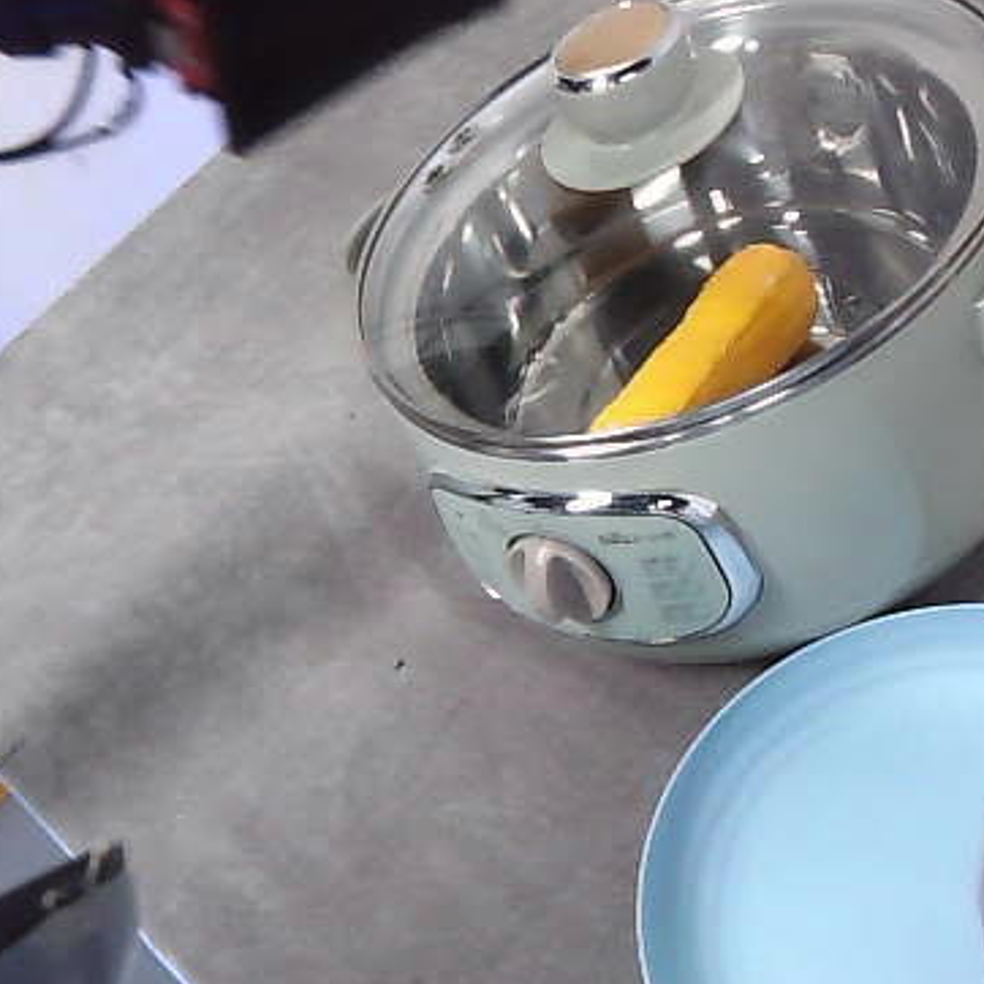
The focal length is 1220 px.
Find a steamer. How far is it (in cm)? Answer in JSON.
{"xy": [819, 509], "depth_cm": 38.8}
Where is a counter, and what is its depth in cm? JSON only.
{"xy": [303, 727], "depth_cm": 54.1}
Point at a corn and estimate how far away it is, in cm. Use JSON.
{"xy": [713, 338], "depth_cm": 46.0}
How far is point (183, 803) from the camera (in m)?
0.540
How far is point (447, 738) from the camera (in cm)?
50.8
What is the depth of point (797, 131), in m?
0.494
